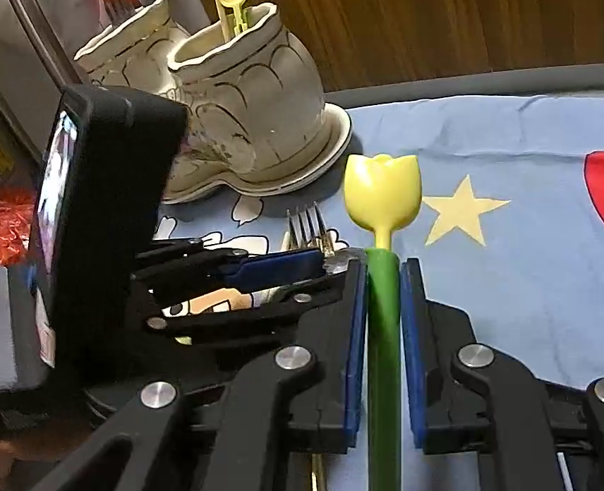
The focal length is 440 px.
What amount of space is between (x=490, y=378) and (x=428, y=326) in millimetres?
21

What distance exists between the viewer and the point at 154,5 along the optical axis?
25.2 cm

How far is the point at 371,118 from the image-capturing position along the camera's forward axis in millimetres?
319

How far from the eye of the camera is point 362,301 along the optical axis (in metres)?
0.10

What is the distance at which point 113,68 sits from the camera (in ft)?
0.85

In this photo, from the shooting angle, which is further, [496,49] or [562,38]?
[496,49]

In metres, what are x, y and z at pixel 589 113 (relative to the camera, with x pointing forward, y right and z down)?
(0.224, 0.183, -0.079)

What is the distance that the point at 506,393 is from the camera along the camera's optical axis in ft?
0.22

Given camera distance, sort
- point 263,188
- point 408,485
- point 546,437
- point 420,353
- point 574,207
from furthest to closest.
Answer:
point 263,188 → point 574,207 → point 408,485 → point 420,353 → point 546,437

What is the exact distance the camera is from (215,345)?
14.6cm

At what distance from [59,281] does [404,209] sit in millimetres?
102

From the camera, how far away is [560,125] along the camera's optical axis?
0.754 feet

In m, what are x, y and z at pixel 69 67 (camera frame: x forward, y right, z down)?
(0.527, -0.349, -0.234)

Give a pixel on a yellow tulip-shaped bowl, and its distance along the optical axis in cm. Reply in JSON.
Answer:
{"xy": [382, 186], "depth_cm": 12.9}

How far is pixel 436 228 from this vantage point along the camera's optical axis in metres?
0.23

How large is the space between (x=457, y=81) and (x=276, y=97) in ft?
3.27

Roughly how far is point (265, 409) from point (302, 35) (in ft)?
4.05

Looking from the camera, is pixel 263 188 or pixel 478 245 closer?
pixel 478 245
